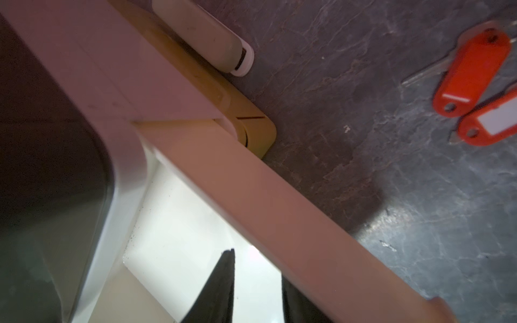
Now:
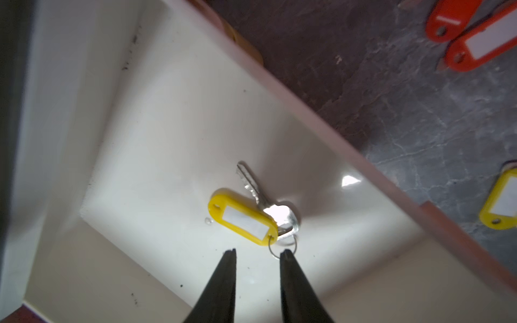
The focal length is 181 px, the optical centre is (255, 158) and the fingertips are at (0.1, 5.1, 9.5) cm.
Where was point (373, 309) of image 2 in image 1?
out of view
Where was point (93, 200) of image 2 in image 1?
[133, 251]
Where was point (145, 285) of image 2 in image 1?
out of view
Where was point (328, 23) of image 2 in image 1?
[335, 97]
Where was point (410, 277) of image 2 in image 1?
out of view
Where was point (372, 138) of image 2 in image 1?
[387, 202]
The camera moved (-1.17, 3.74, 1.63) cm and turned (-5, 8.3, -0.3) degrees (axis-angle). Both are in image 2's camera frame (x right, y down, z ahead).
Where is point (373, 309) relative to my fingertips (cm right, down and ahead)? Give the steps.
Same point in image 1: out of view, so can't triangulate
Depth by eye ≈ 9.9 cm
Right of the camera ≈ 6.5 cm
Down from the camera ≈ 7.7 cm
Offset = (right, down, depth) - fingertips = (6.5, 7.7, 9.9) - (0.1, 5.1, 9.5) = (6.4, 2.6, 0.4) cm
If I closed now, would that point be between the fingertips? no
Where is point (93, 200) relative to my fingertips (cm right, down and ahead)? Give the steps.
Same point in image 1: (133, 251)
Lens distortion: small, but non-square pixels can throw off triangulation
Depth by eye ≈ 15.0 cm
Right of the camera ≈ -13.5 cm
Down from the camera ≈ 3.3 cm
Offset = (right, down, depth) - fingertips = (-13.5, 3.3, 15.0) - (0.1, 5.1, 9.5) = (-13.6, -1.8, 5.5) cm
If I closed now, would that point be between the fingertips? no
